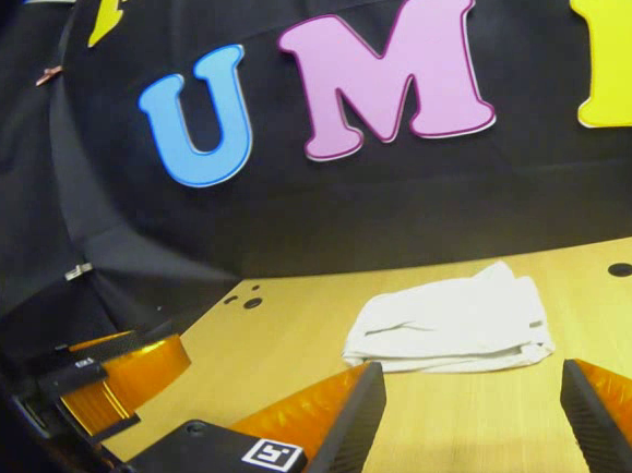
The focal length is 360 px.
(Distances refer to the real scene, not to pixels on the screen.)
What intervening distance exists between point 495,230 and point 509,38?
46.1 centimetres

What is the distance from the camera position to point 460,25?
46.6 cm

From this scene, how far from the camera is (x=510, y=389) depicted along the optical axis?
1.240 ft

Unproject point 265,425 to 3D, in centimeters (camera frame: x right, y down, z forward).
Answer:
(-2.5, 7.1, 10.4)

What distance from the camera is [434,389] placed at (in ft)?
1.450

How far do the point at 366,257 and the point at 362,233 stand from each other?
3.11 inches

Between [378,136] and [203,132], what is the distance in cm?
42.4

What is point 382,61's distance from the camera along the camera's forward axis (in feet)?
1.804

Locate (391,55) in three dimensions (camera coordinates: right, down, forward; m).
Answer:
(0.105, -0.365, 0.538)

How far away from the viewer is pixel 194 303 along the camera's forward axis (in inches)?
42.83

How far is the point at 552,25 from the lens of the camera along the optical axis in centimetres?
39.6

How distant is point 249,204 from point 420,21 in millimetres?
589

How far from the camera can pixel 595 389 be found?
86 millimetres

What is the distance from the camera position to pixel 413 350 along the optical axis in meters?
0.528

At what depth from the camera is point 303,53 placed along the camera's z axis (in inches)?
23.37

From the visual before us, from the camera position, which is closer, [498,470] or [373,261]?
[498,470]

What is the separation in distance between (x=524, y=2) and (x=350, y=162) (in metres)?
0.490

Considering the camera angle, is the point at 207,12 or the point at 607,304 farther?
the point at 207,12

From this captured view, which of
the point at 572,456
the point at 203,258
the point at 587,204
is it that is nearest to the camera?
the point at 572,456

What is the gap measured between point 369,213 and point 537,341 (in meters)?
0.463

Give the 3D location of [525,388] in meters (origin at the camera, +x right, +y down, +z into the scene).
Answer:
(0.255, 0.243, 0.366)

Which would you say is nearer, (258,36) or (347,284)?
(258,36)

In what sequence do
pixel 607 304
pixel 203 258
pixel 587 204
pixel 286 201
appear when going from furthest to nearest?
pixel 203 258 → pixel 286 201 → pixel 587 204 → pixel 607 304
